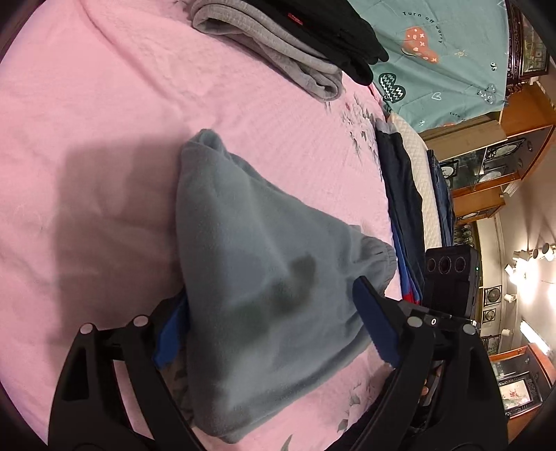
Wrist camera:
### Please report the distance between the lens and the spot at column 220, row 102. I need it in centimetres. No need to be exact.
15

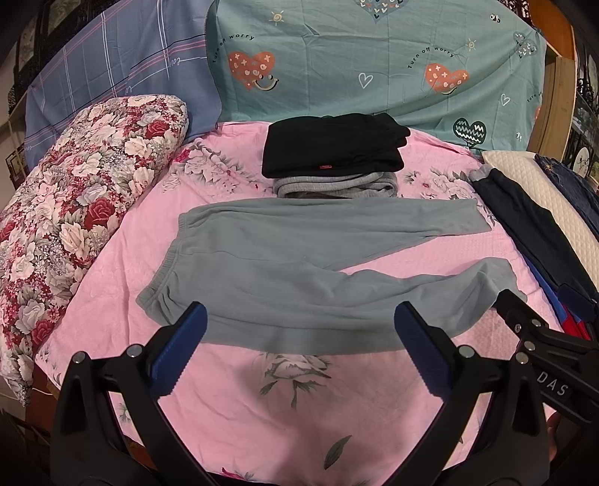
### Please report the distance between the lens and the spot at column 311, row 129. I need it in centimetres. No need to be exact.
41

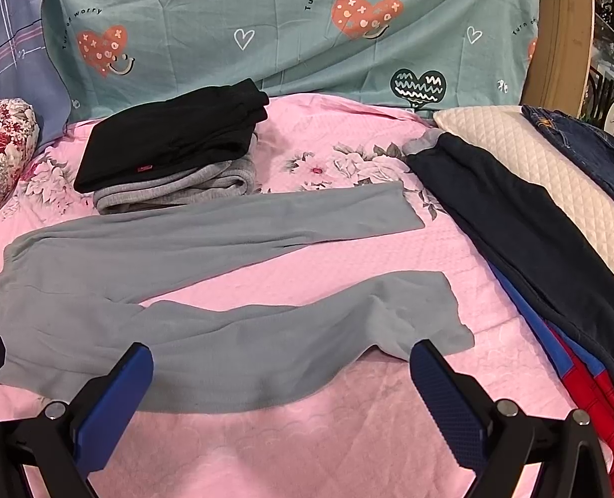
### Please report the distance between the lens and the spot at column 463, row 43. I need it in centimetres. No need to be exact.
57

